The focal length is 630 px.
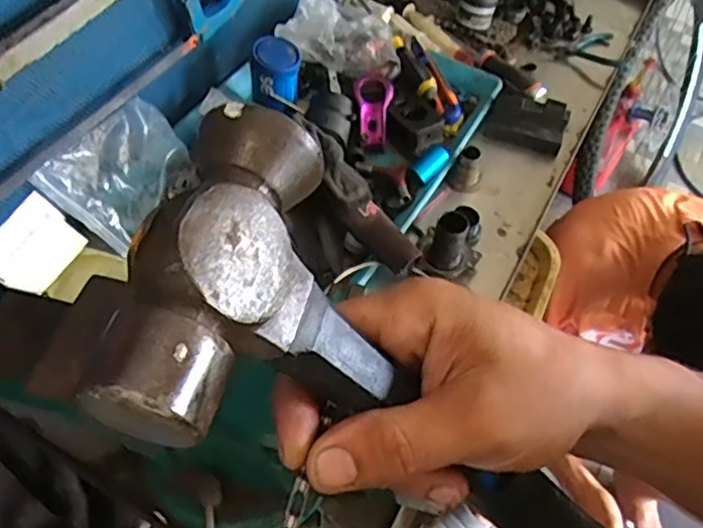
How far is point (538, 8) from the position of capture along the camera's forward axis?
37.34 inches

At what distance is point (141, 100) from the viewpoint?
63.4cm

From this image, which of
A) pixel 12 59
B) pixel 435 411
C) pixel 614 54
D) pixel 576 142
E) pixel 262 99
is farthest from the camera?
pixel 614 54

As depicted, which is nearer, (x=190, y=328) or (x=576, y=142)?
(x=190, y=328)

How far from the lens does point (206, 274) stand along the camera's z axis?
0.169 metres

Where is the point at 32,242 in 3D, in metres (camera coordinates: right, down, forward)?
(-0.299, -0.020, 0.595)

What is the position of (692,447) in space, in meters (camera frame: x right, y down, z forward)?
(0.161, 0.087, 0.300)

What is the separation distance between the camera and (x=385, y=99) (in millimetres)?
766

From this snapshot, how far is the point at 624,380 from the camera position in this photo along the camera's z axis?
0.259 metres

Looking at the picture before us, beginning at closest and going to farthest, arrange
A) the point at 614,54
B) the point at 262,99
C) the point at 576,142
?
1. the point at 262,99
2. the point at 576,142
3. the point at 614,54

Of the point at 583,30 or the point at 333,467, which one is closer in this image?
the point at 333,467

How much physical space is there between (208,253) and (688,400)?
9.07 inches

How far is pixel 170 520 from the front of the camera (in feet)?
1.658

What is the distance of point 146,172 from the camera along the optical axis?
0.641m

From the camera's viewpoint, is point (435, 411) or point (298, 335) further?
point (435, 411)

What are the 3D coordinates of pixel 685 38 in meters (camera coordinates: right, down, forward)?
(1.157, -0.780, 2.197)

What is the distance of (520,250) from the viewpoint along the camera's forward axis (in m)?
0.718

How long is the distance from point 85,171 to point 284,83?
23.9 centimetres

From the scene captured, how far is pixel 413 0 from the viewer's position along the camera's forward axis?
945mm

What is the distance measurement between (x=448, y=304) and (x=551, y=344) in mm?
44

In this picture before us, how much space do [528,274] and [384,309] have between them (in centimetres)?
62.6

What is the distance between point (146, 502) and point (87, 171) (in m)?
0.315
